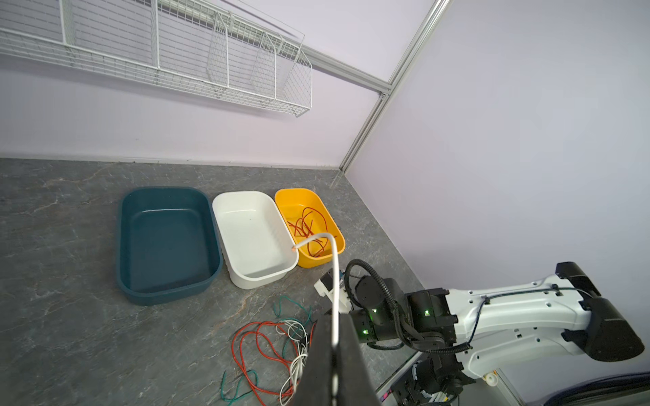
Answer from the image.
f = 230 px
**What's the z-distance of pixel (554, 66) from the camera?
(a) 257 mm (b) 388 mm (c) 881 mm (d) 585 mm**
(d)

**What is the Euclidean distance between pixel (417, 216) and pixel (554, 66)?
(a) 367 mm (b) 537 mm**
(b)

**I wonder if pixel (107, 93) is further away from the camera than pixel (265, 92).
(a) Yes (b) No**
(b)

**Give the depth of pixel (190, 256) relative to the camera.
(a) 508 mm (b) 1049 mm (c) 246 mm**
(a)

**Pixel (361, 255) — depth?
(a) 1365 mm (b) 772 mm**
(b)

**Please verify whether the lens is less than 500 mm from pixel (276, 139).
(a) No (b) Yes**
(a)

